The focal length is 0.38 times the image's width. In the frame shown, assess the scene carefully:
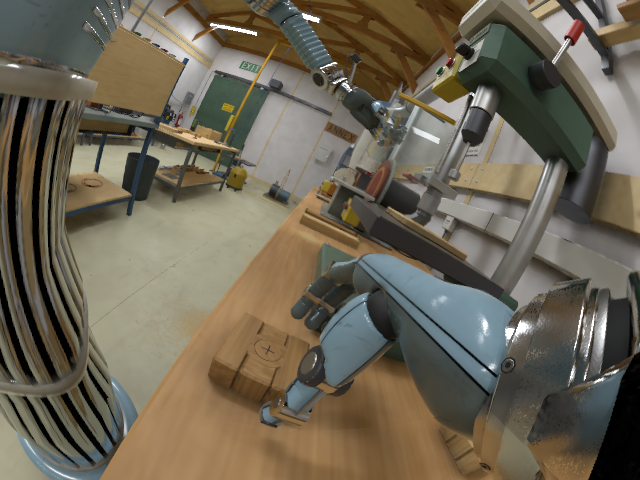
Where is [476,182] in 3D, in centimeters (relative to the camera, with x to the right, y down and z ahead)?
(72.0, -26.4, 93.0)

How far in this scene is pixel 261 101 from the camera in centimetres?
577.0

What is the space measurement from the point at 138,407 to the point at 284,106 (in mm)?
6835

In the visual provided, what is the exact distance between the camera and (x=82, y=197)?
1.193m

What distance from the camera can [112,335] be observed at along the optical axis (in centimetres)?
80.4

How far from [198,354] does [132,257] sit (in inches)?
67.50

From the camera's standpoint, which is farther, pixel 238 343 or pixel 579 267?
pixel 579 267

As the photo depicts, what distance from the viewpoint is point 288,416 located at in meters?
0.108

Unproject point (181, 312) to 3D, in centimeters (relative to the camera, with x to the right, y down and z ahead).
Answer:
(-82.3, 43.1, 123.2)

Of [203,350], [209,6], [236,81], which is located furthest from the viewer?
[236,81]

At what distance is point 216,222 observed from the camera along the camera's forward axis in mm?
2661

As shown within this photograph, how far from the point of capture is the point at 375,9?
2758mm

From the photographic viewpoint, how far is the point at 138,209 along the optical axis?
195.0 centimetres

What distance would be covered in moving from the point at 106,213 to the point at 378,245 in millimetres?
2256

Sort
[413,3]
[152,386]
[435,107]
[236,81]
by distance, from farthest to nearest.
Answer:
[236,81] → [413,3] → [435,107] → [152,386]

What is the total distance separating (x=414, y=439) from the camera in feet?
0.566

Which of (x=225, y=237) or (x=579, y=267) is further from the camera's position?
(x=225, y=237)

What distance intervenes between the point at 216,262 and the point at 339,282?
1.956m

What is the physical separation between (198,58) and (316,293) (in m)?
7.570

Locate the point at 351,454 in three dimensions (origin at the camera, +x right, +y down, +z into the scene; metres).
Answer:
(0.026, 0.175, 0.141)

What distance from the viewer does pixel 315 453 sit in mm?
133

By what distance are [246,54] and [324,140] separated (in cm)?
365.8
